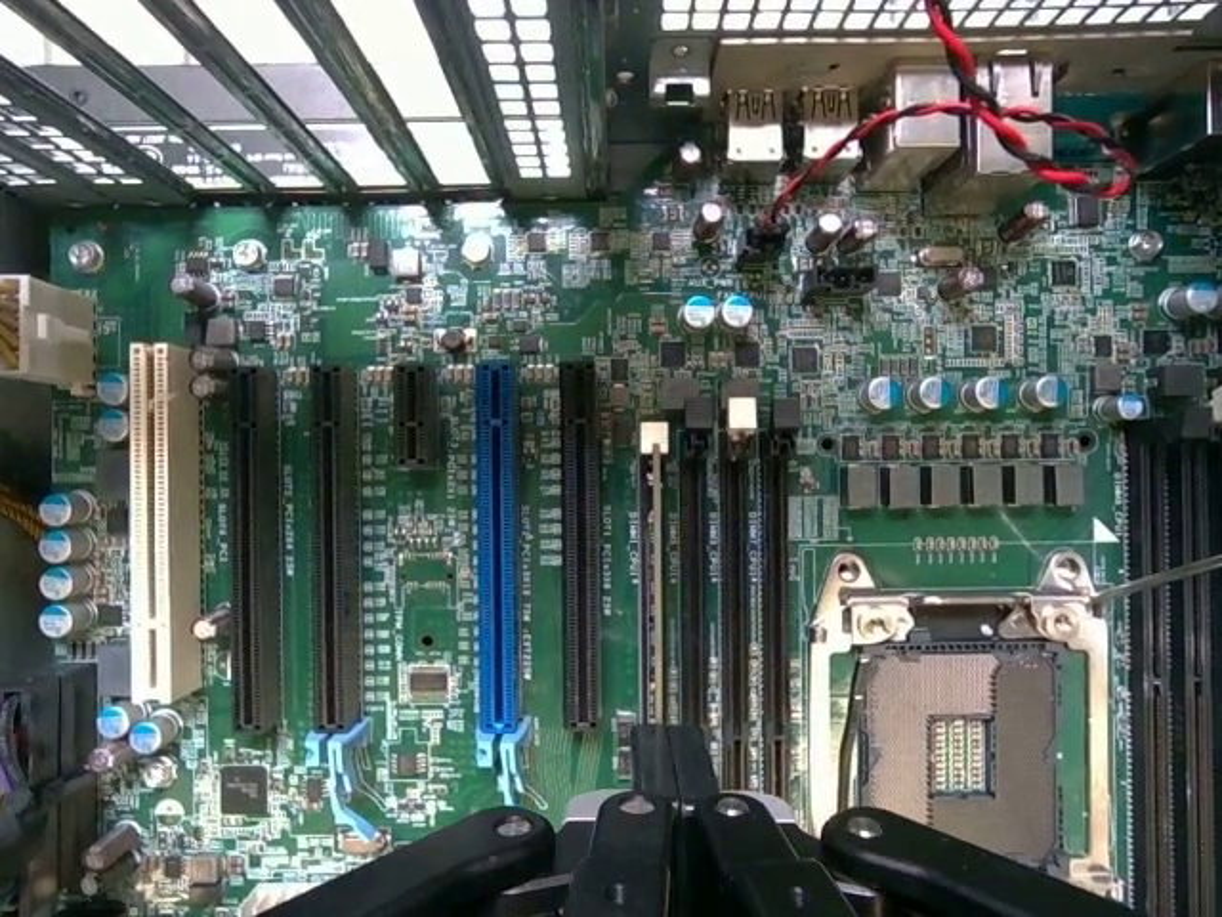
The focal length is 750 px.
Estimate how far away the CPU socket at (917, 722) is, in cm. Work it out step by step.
Physical size ≈ 7.8 cm
Edge pixels: (807, 724), (1109, 721)
Apparent size = sqrt((1109 - 807)^2 + (724 - 721)^2) = 302 px
Depth = focal length * physical size / apparent size = 750 * 7.8 / 302 = 19.4 cm
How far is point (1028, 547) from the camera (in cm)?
19.1
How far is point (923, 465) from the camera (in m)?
0.188
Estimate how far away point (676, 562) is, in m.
0.190
